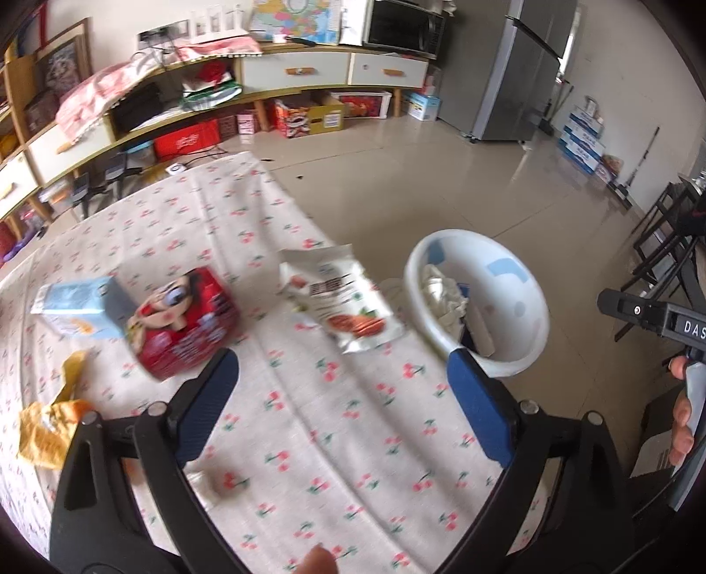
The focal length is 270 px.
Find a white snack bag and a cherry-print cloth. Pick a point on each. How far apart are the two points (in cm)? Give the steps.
White snack bag: at (340, 300), depth ≈ 22.9 cm
Cherry-print cloth: at (308, 419), depth ≈ 16.7 cm
Gap across the image ≈ 8.1 cm
Depth gap = 22.9 − 16.7 = 6.2 cm
Distance = √(gap across the image² + depth gap²) = √(8.1² + 6.2²) = 10.2 cm
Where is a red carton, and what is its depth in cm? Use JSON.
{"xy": [185, 322], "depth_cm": 15.6}
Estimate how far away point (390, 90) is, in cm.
121.4
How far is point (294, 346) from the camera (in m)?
0.198
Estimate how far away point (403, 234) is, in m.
0.752
